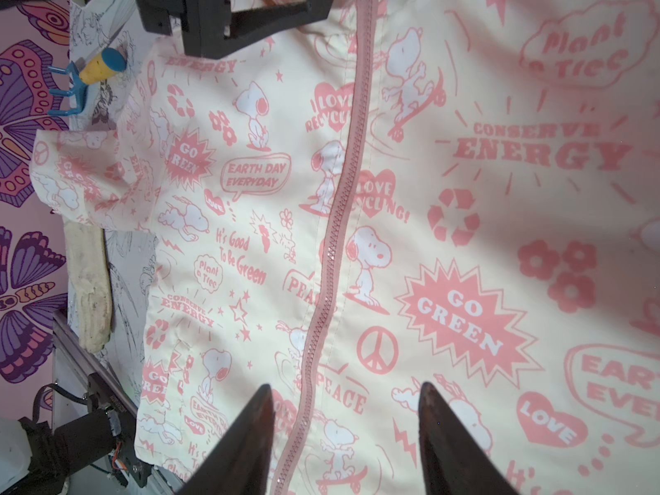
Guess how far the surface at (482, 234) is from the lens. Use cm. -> About 14.3 centimeters from the camera.
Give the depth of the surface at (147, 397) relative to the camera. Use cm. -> It's about 33.4 centimeters away.
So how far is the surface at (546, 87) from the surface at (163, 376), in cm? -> It's about 40.3 centimeters.
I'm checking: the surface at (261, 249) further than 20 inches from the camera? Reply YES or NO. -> NO.
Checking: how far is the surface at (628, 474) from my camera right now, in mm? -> The depth is 115 millimeters.
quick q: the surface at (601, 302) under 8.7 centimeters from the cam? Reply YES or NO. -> NO.
